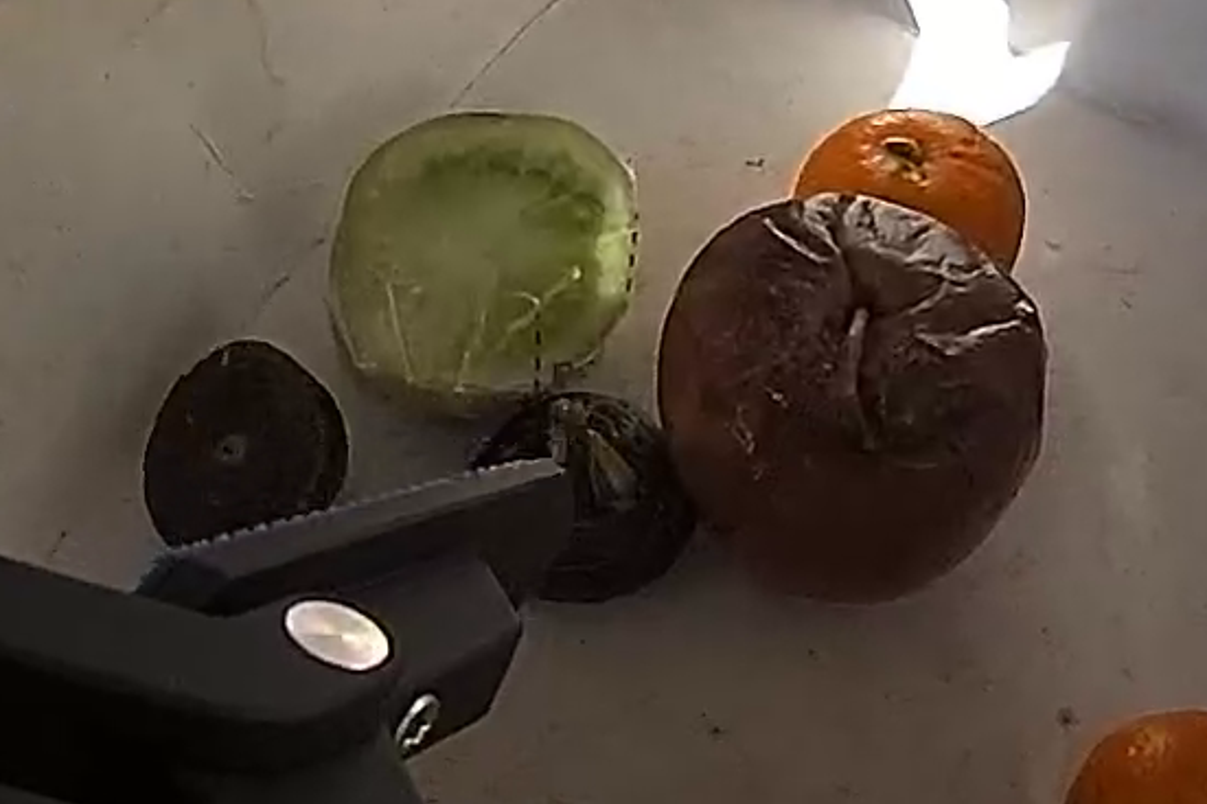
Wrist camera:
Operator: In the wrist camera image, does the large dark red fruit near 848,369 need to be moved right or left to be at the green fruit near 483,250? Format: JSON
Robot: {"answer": "left"}
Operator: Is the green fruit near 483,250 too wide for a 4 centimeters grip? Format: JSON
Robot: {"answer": true}
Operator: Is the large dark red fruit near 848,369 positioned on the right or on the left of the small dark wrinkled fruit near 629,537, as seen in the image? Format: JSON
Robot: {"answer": "right"}
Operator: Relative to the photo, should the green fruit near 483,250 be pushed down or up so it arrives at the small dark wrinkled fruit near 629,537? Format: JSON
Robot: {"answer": "down"}
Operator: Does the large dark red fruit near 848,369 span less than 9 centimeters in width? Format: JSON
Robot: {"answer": true}
